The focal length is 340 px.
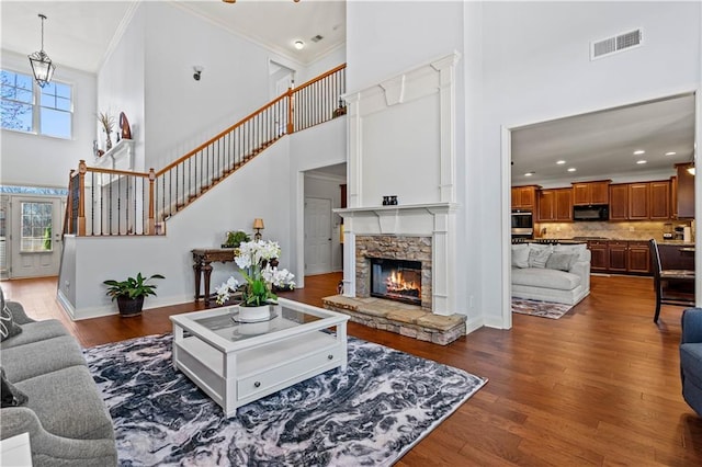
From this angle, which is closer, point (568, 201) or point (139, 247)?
point (139, 247)

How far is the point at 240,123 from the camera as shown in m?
6.69

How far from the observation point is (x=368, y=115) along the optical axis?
195 inches

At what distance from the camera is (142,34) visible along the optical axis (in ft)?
20.2

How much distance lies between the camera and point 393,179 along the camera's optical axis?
15.2ft

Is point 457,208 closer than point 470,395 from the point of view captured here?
No

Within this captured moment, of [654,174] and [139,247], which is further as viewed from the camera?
[654,174]

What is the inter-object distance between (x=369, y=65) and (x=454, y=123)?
1.86 metres

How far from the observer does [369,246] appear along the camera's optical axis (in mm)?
4898

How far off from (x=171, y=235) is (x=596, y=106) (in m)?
5.89

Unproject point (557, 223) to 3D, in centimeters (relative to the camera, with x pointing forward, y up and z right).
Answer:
(1047, 32, 639)

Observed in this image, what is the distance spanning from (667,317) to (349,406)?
15.7ft

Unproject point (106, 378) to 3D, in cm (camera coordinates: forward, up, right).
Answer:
(271, -116, -195)

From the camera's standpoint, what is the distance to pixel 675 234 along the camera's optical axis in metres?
8.51

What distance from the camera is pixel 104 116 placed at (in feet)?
26.1

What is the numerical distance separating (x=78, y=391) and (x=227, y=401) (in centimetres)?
83

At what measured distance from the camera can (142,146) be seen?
6.20m

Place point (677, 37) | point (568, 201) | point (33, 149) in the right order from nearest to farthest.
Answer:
point (677, 37) → point (33, 149) → point (568, 201)

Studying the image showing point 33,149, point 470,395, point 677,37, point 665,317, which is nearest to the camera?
point 470,395

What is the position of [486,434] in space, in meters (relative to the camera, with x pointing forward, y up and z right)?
(2.00, -1.19, 0.80)

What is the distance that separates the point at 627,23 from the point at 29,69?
1194cm

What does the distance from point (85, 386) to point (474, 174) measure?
4056 millimetres

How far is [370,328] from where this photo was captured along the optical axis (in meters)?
4.19
